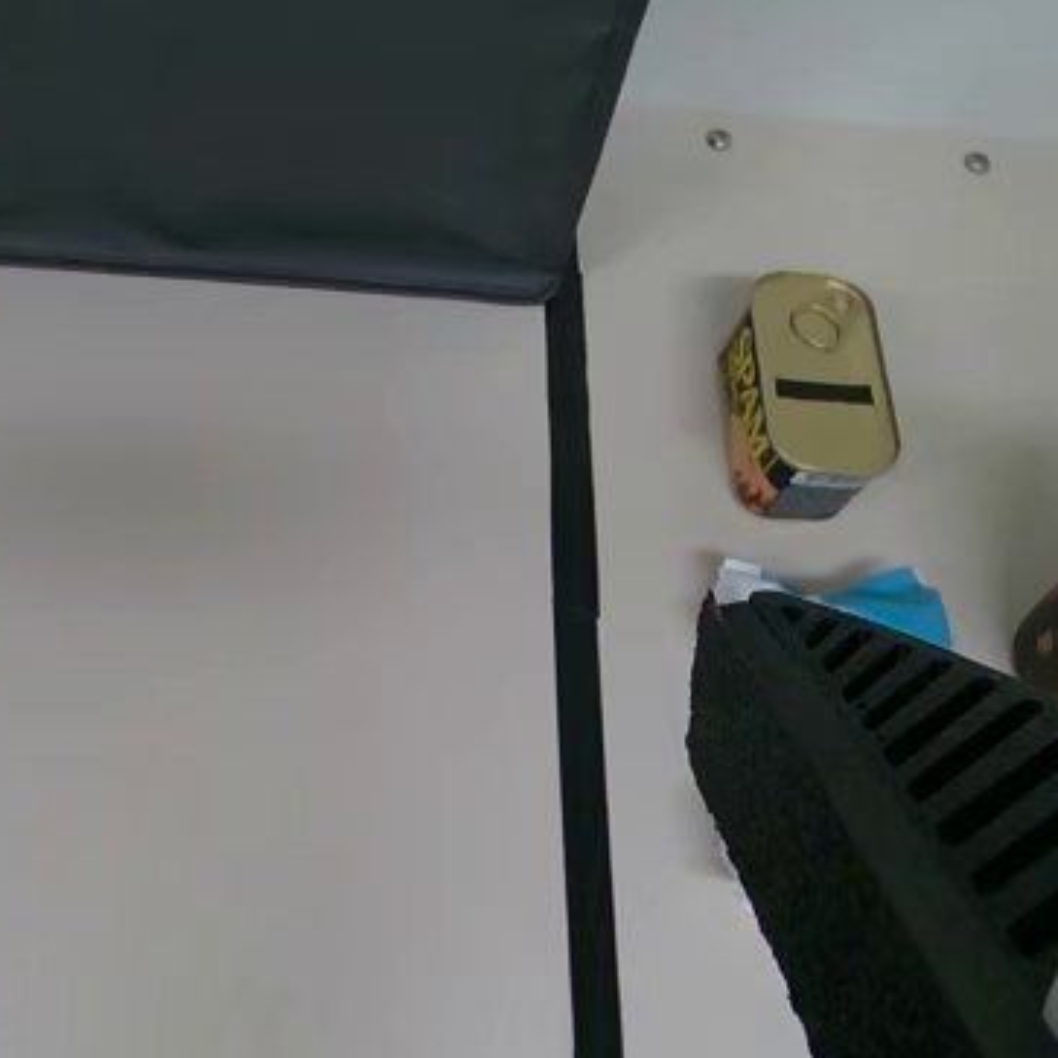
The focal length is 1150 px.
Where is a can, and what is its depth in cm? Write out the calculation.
Pixel: (800, 368)
Opposite edges: (796, 274), (821, 517)
Apparent span = sqrt((821 - 796)^2 + (517 - 274)^2) = 244 px
Actual span: about 10.6 cm
Distance = focal length * actual span / apparent span = 1150 * 10.6 / 244 = 50.0 cm
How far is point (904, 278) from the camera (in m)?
0.56
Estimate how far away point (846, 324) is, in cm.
48.7
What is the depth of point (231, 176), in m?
0.48
